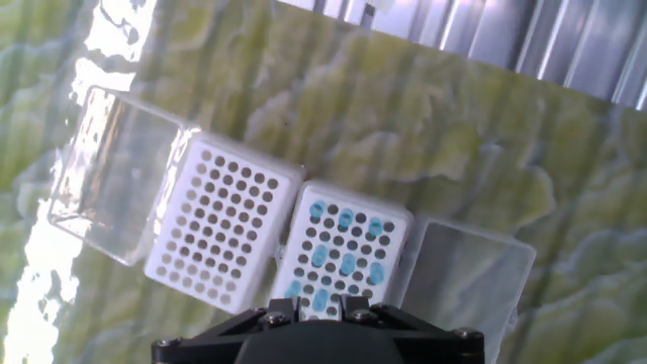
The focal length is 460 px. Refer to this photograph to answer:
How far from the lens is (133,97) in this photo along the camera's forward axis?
35.5 centimetres

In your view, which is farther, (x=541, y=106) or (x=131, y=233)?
(x=131, y=233)

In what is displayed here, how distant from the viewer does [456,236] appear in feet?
1.153

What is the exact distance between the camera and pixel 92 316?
1.217 ft

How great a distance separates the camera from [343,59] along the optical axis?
1.133ft

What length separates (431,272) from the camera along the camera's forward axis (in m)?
0.354

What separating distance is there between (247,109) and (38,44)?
17.0cm

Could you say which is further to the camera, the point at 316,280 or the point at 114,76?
the point at 114,76

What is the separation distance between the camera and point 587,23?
1.103ft

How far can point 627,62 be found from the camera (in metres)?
0.336

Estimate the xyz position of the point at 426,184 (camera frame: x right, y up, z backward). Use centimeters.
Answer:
(7.6, -0.5, -34.9)

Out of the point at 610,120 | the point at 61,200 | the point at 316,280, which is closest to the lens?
the point at 316,280

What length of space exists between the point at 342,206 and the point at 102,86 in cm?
21.2

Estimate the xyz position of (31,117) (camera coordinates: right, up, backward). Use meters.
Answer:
(-0.233, 0.048, -0.361)

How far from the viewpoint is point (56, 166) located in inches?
14.27

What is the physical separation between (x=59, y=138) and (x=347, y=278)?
251mm

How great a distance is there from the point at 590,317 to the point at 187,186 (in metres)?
0.316

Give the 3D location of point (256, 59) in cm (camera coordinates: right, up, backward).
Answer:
(-5.4, 9.1, -34.9)

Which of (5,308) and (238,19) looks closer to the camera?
(238,19)

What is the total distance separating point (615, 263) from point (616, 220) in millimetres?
33

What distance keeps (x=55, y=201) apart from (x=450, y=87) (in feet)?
1.054

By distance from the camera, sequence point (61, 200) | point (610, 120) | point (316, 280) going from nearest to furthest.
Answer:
point (316, 280), point (610, 120), point (61, 200)

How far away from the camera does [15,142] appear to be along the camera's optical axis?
0.363 metres
